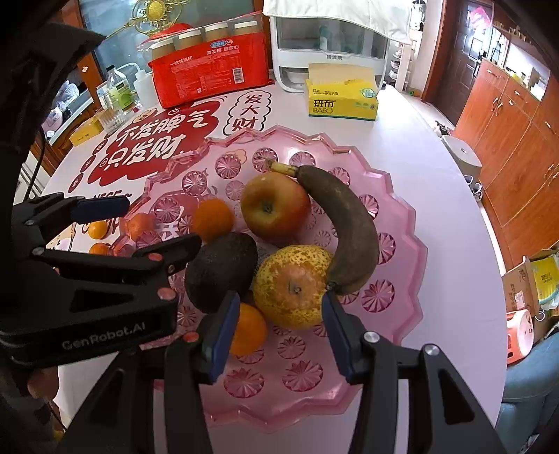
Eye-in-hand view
Input: What's the camera depth reading for the spot at pixel <300, 73>? Measure in cm. Number only.
Output: 34.7
Input: How far does the spot at pixel <166, 188> lie from the point of view of this shot? Measure in cm. Number only.
Output: 19.9
Input: What is the depth value of the spot at pixel <157, 286>? Measure in cm. Number only.
Output: 7.8
